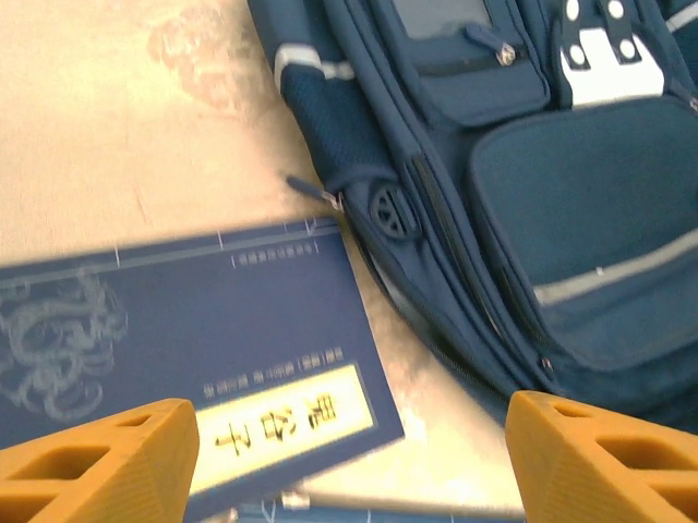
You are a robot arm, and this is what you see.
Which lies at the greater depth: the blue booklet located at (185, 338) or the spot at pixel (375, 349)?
The spot at pixel (375, 349)
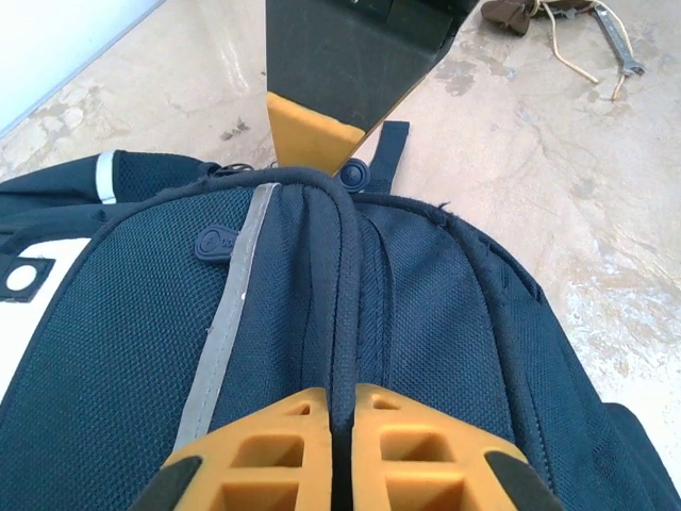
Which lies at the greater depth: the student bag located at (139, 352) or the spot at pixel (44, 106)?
The spot at pixel (44, 106)
